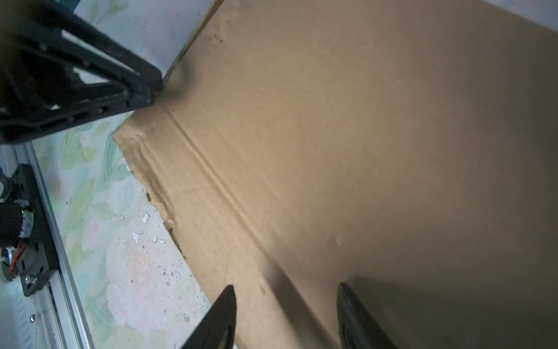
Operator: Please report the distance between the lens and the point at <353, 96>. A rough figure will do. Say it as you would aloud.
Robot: eleven centimetres
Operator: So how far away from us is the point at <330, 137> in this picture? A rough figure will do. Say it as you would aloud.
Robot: eleven centimetres
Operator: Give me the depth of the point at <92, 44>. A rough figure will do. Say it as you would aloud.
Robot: thirteen centimetres
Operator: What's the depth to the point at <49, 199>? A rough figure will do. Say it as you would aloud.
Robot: thirty centimetres
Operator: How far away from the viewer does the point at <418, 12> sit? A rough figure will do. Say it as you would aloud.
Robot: eleven centimetres
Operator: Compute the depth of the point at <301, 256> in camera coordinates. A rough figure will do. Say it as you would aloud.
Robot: eleven centimetres
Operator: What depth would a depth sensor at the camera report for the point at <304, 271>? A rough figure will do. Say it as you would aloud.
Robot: eleven centimetres
